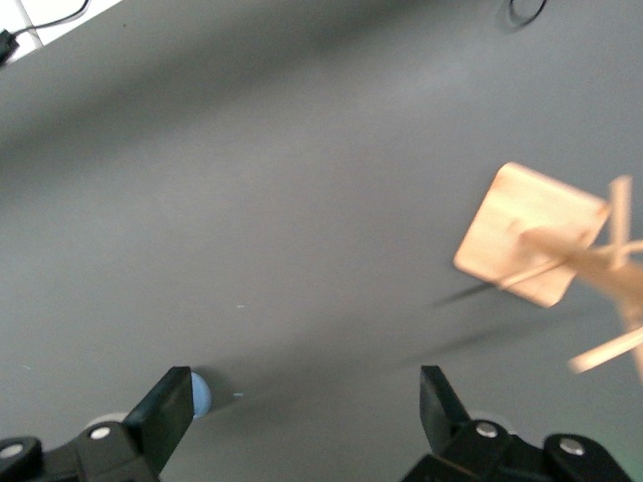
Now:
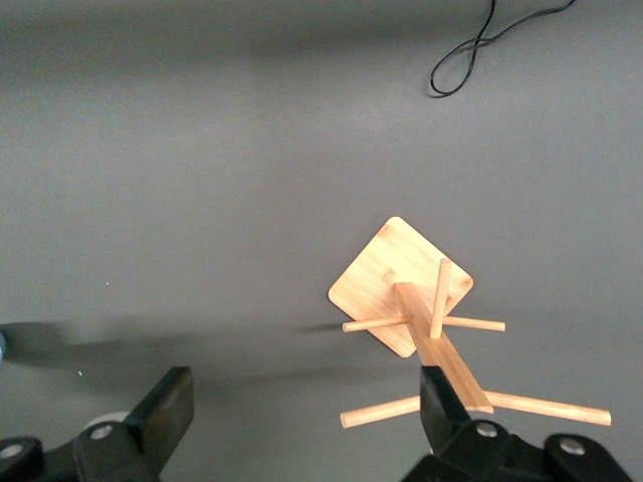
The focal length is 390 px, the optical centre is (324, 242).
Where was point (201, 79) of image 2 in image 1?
[277, 89]
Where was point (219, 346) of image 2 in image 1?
[359, 340]
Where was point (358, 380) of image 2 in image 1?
[507, 339]
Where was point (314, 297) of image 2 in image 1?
[440, 269]
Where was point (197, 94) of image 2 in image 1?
[277, 105]
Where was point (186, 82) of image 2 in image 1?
[263, 97]
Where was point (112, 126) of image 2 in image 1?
[207, 159]
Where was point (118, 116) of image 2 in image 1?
[210, 149]
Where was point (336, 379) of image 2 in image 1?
[484, 344]
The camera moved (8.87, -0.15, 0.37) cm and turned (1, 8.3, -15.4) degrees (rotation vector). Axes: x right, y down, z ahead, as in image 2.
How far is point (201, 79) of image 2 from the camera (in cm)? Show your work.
Match in image 1: (277, 89)
Lens distortion: small
With the camera's turn undone = (277, 89) rotated by (-1, -8.3, 15.4) degrees = (262, 79)
Shift in x = 262 - 201 = 61 px
Pixels from centre = 262 - 324 = -62 px
Depth = (focal length × move right - pixels from centre × move ahead) / shift = (390 × 8.87 - (-62) × 0.37) / 61 = (3459.3 - (-22.94)) / 61 = 3482.24 / 61 = 57.1 cm
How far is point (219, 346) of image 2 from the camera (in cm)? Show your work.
Match in image 1: (359, 340)
Lens distortion: small
With the camera's turn undone = (359, 340) rotated by (-1, -8.3, 15.4) degrees = (275, 346)
Shift in x = 275 - 219 = 56 px
Pixels from centre = 275 - 324 = -49 px
Depth = (focal length × move right - pixels from centre × move ahead) / shift = (390 × 8.87 - (-49) × 0.37) / 56 = (3459.3 - (-18.13)) / 56 = 3477.43 / 56 = 62.1 cm
